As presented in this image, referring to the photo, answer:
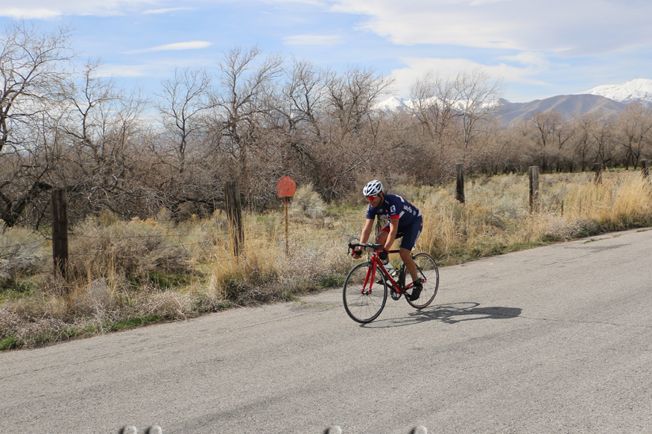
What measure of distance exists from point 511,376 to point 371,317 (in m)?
2.49

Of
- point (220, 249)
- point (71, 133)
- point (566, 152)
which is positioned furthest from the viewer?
point (566, 152)

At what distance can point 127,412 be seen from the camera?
178 inches

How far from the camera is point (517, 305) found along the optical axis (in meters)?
7.27

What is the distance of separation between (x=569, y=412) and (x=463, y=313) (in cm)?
315

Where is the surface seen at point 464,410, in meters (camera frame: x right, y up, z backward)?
(1.02, -1.42, -4.07)

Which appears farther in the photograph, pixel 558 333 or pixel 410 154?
pixel 410 154

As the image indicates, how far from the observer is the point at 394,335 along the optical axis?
20.5ft

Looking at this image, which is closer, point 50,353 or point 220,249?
point 50,353

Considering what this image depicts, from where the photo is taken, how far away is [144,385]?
5.09m

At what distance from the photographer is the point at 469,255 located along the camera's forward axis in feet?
38.9

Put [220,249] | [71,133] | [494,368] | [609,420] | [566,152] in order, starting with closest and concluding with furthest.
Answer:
[609,420] → [494,368] → [220,249] → [71,133] → [566,152]

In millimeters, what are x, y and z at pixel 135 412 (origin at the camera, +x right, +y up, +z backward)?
(-1478, -1525, -4493)

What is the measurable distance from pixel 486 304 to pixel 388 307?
133cm

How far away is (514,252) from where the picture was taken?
12289 millimetres

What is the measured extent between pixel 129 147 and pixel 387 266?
13901mm

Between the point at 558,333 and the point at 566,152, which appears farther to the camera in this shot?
the point at 566,152

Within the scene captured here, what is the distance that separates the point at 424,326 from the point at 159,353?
117 inches

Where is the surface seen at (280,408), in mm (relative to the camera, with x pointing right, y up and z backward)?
(-342, -1470, -4356)

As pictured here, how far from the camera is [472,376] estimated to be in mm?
4746

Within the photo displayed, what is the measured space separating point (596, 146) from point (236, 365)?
73201 mm

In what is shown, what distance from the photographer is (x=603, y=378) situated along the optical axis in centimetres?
451

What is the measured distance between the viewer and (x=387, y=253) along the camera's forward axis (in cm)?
709
